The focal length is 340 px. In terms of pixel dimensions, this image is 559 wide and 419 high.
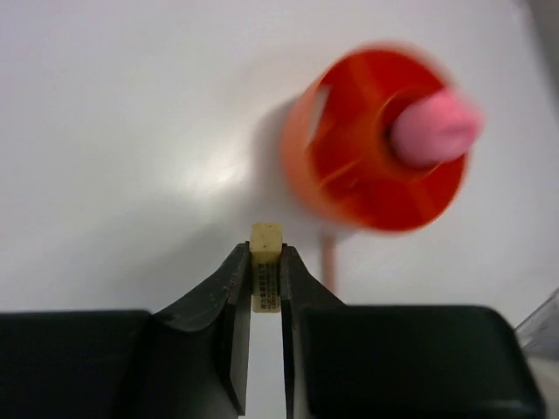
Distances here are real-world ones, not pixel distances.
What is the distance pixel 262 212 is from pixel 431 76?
0.601 feet

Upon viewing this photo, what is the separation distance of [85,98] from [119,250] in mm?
129

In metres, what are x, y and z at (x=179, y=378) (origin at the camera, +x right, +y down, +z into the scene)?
(-0.016, 0.026, 0.052)

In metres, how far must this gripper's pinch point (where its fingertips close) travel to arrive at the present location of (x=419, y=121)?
0.135

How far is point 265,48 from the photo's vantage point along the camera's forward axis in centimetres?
31.8

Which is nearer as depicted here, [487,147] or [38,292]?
[38,292]

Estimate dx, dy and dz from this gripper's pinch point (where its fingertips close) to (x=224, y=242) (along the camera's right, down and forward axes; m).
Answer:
(-0.047, 0.011, 0.165)

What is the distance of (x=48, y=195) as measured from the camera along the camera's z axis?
0.274 meters

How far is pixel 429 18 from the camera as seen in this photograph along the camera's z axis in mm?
367

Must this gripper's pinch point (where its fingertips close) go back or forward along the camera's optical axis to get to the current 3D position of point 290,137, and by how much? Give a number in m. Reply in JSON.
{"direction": "forward", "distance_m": 0.148}

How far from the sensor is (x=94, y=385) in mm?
30

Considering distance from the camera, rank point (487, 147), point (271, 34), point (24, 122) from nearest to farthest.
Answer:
point (24, 122), point (271, 34), point (487, 147)

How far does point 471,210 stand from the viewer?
0.392m

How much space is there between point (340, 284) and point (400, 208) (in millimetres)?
103

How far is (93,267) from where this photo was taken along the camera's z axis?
0.934 feet

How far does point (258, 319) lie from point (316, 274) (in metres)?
0.071

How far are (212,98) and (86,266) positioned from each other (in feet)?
0.593

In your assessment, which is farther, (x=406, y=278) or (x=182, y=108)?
(x=406, y=278)

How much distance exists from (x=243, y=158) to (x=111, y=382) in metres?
0.292

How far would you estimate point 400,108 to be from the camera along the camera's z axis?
235 mm

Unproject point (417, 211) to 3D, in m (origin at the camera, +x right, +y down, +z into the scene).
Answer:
(0.111, 0.001, 0.282)

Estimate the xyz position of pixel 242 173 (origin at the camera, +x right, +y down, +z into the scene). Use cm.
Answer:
(-3.7, -3.4, 31.7)

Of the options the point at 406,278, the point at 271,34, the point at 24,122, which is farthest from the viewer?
the point at 406,278

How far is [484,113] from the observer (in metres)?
0.392

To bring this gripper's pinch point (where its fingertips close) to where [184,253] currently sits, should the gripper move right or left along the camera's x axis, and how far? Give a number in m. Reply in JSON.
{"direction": "left", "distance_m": 0.081}

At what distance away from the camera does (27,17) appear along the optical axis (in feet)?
0.872
